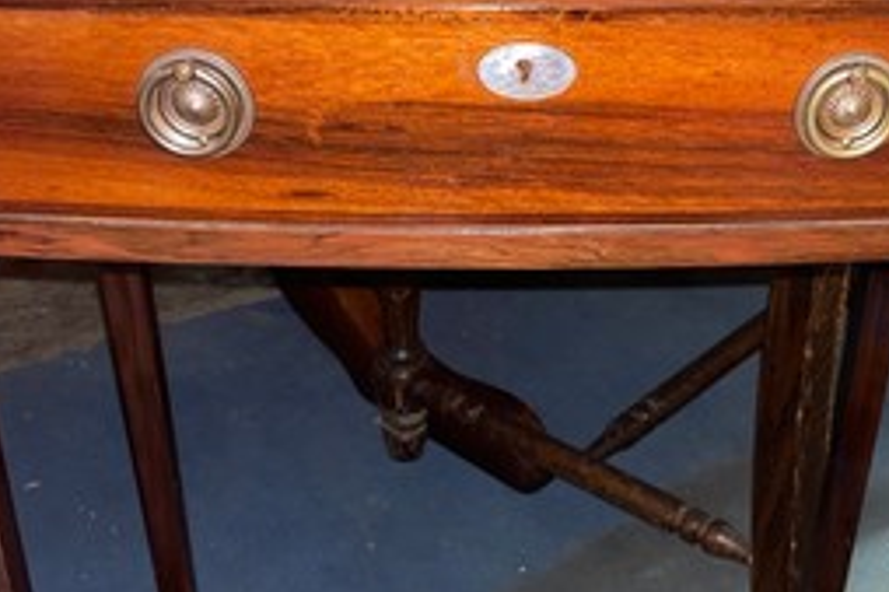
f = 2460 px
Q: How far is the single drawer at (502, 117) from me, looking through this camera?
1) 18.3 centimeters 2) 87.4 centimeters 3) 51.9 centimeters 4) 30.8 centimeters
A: 2) 87.4 centimeters
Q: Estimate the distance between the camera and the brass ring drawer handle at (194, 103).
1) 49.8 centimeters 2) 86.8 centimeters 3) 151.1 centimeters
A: 2) 86.8 centimeters
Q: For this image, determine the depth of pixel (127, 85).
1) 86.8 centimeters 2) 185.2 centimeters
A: 1) 86.8 centimeters
